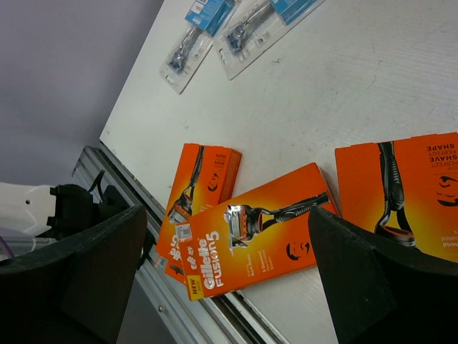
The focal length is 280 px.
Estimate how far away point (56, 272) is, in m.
0.07
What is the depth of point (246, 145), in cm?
40.1
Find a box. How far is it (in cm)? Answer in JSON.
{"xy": [207, 170], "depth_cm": 40.3}
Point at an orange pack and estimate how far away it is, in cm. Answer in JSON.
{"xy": [252, 239], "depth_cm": 31.7}
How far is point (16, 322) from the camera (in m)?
0.06
